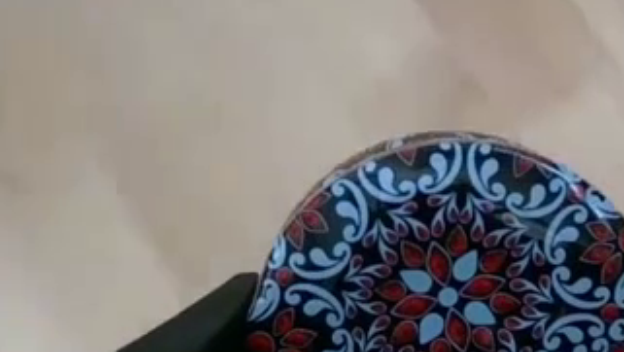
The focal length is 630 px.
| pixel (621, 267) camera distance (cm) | 8 |
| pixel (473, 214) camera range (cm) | 9 |
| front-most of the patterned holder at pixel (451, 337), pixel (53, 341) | patterned holder at pixel (451, 337) |
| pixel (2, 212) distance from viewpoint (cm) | 27 |
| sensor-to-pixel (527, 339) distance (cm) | 9 |
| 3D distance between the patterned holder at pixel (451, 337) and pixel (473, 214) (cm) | 2 |
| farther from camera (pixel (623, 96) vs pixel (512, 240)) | pixel (623, 96) |
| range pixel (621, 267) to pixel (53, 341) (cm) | 23 |
